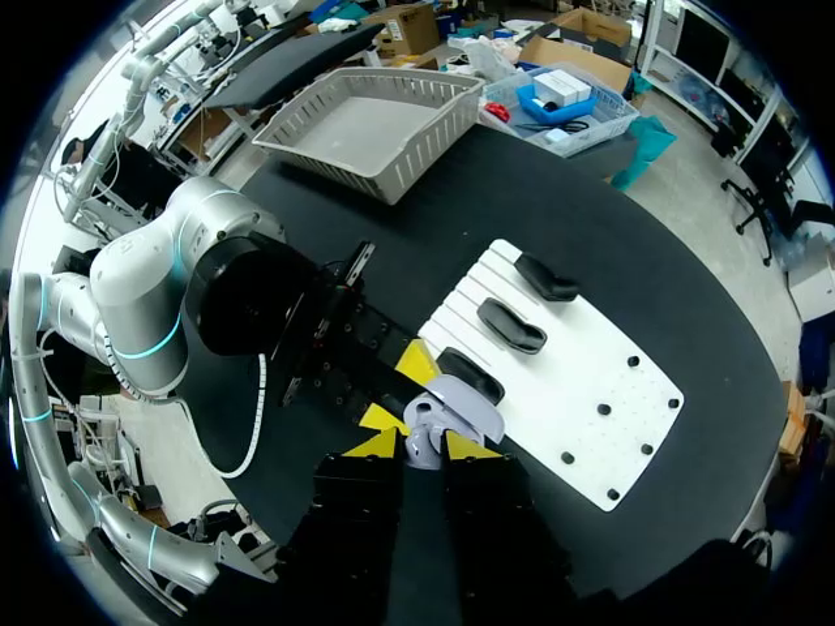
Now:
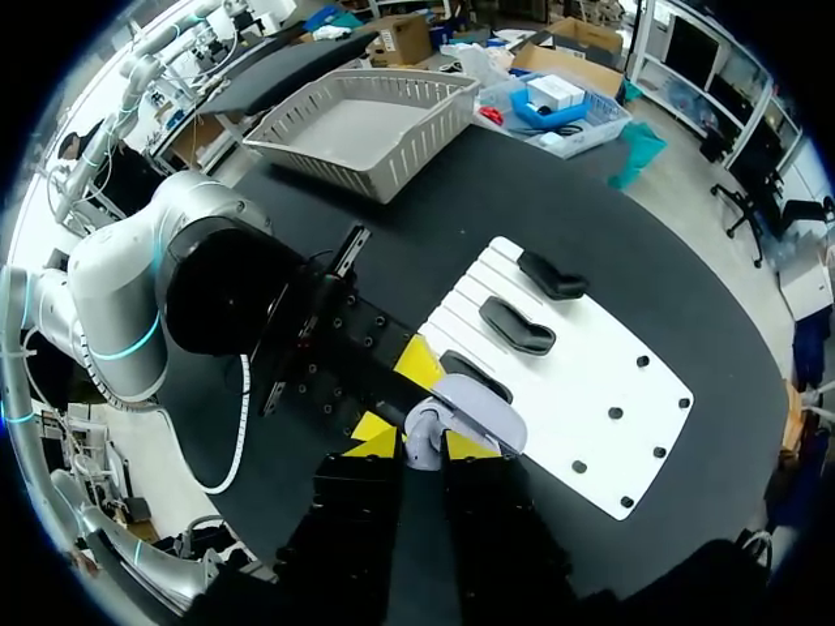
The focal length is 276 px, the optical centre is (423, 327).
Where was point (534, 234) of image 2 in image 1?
[535, 234]
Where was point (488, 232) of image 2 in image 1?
[489, 234]
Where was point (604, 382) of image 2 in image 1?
[594, 380]
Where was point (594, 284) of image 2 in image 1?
[589, 286]
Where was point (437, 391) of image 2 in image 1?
[432, 389]
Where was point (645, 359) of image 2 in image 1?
[635, 359]
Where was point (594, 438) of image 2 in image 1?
[582, 433]
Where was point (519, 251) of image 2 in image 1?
[518, 253]
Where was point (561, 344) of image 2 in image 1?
[553, 344]
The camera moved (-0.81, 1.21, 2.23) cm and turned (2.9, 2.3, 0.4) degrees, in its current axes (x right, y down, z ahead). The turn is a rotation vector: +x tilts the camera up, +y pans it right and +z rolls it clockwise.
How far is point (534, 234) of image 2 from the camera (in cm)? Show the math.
In image 1: (535, 234)
Lens distortion: too large to triangulate
Depth by eye ~ 27.4 cm
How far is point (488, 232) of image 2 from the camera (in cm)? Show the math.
In image 1: (489, 234)
Lens distortion: small
Corrected for the turn = (489, 234) rotated by (-2.9, -2.3, -0.4) degrees = (476, 250)
Disparity in y = 250 - 232 = 18 px
Pixels from centre = 250 - 327 = -77 px
Depth = (focal length * move down - pixels from centre * move ahead) / disparity = (276 * 1.21 - (-77) * 2.23) / 18 = (333.96 - (-171.71)) / 18 = 505.67 / 18 = 28.1 cm
